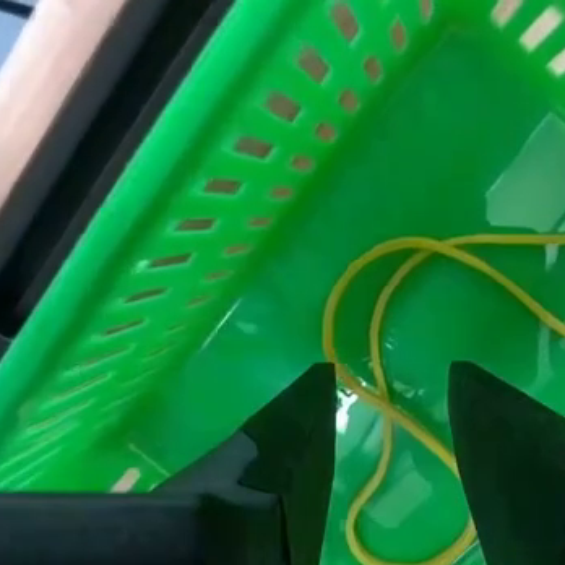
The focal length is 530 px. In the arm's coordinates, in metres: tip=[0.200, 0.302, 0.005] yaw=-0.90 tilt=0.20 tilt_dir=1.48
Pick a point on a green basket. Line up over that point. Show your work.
Green basket: pixel (374, 120)
Where the gripper would land: (402, 370)
Offset right in the image ~ -0.007 m
Offset up in the image ~ 0.054 m
Image right, in the arm's axes = (cos(yaw), sin(yaw)) = (cos(-0.90), sin(-0.90)) = (0.622, -0.783)
Image up, in the arm's axes = (-sin(yaw), cos(yaw)) = (0.783, 0.622)
Move = offset right * image right + offset up * image up = -0.007 * (0.622, -0.783) + 0.054 * (0.783, 0.622) = (0.038, 0.039) m
New position = tip + move = (0.200, 0.302) + (0.038, 0.039) = (0.238, 0.341) m
Length of the move = sqrt(0.038**2 + 0.039**2) = 0.054 m
Lined up to begin with (within 0.02 m)? 0.054 >= 0.02, so no
